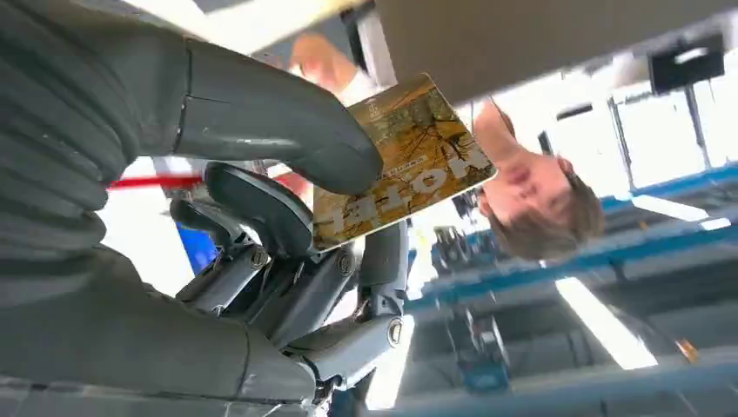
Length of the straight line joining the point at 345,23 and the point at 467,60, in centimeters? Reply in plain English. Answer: The vector from the point at 345,23 to the point at 467,60 has a length of 45.2 cm.
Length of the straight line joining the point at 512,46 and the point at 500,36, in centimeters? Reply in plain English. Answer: The vector from the point at 512,46 to the point at 500,36 has a length of 1.4 cm.
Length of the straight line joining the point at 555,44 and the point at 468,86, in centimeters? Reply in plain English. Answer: The vector from the point at 555,44 to the point at 468,86 has a length of 7.2 cm.
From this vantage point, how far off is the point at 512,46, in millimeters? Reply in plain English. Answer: The point at 512,46 appears at a camera distance of 307 mm.
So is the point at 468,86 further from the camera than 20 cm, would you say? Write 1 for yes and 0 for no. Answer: 1
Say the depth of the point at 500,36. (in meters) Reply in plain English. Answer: The point at 500,36 has a depth from the camera of 0.311 m.
